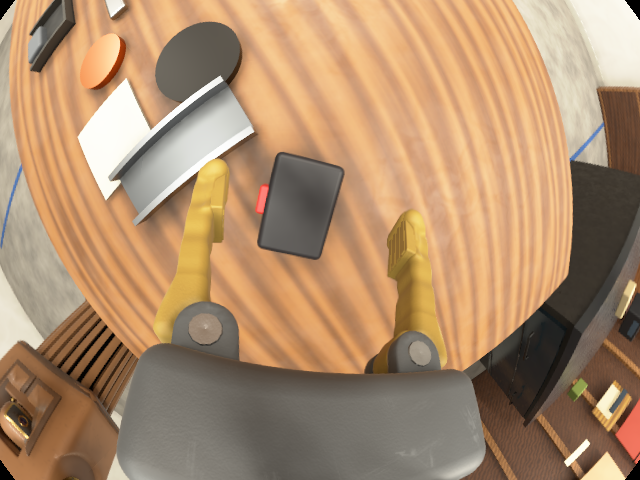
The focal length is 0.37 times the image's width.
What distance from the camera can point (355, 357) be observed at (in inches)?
13.25

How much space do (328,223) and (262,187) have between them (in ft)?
0.217

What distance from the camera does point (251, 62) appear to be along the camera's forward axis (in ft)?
0.622

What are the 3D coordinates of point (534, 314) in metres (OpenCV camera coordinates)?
(0.977, 0.339, 0.708)

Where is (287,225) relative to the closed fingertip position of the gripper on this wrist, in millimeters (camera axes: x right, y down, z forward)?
(-26, 9, 69)

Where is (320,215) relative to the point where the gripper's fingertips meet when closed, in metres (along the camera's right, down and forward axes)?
(0.003, 0.001, 0.069)

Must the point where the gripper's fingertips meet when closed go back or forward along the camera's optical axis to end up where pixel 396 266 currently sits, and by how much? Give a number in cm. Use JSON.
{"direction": "back", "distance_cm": 1.9}

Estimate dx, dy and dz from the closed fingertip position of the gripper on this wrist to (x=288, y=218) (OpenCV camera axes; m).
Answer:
(-0.025, 0.003, 0.067)

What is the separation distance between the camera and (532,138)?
0.809 ft

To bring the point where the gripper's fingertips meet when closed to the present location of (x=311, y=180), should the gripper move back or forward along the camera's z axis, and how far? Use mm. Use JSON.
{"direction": "forward", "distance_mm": 58}

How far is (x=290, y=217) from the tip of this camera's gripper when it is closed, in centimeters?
7.1

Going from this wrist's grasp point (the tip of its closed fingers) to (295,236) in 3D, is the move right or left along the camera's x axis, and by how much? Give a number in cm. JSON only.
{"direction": "left", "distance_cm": 1.9}

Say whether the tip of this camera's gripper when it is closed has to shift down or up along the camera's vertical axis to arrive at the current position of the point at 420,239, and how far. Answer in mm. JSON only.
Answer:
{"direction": "down", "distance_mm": 22}

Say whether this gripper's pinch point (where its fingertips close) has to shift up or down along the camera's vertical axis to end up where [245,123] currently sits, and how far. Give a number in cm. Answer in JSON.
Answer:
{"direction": "up", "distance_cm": 9.4}

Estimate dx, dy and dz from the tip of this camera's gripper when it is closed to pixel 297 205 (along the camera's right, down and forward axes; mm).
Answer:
(-17, -8, 64)

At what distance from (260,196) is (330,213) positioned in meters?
0.063

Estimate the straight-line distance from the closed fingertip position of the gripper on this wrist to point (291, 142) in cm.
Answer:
12.3

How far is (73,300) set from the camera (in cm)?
103.6

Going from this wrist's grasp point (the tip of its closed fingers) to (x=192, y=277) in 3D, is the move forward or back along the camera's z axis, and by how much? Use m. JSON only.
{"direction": "back", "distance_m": 0.070}

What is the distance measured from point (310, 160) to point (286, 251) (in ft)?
0.274
